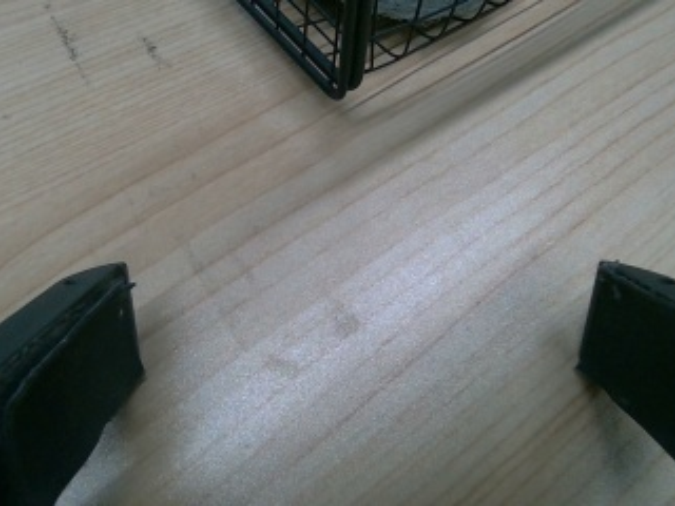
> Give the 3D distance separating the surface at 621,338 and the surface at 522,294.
27mm
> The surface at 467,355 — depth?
100mm
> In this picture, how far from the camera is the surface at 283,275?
106mm
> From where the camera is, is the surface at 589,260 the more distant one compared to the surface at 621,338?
yep
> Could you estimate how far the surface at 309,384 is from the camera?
96mm
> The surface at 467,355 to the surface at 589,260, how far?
39mm
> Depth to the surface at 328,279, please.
106mm
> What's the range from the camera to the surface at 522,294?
107mm
